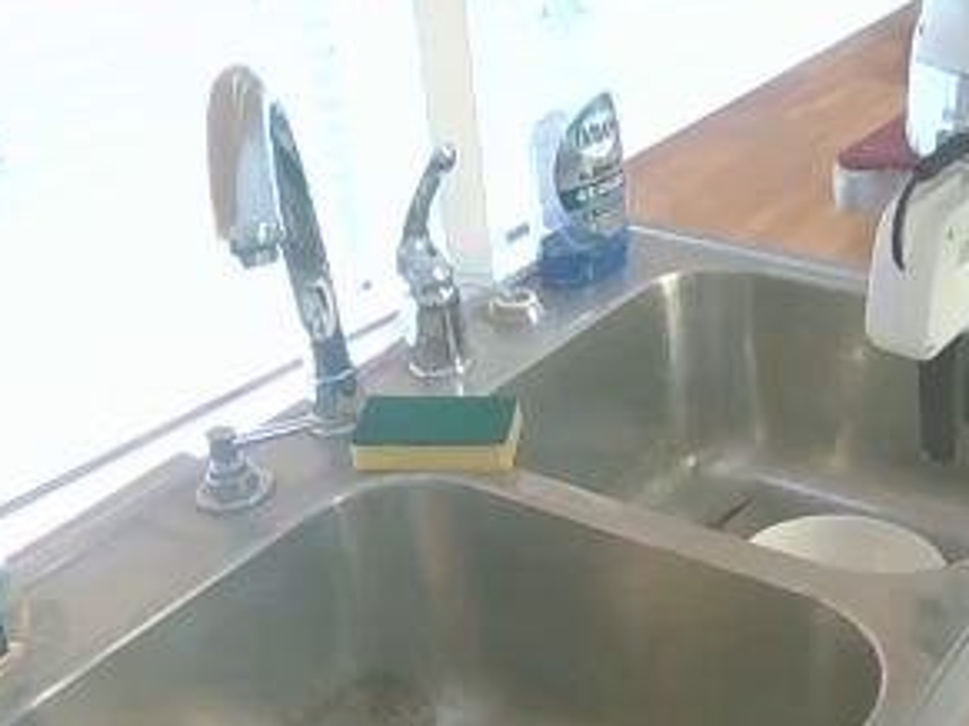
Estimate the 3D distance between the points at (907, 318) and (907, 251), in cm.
3.2
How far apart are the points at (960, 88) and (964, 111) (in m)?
0.011
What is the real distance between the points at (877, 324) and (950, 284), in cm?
4.0
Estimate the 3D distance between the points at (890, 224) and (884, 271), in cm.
2.2
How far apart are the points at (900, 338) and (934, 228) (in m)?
0.057
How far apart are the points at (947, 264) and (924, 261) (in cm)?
1.6
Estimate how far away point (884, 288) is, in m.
0.633
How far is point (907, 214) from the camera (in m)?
0.607
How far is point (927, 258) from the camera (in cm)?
61.5
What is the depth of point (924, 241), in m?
0.613
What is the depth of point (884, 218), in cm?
62.3
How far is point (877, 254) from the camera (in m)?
0.629
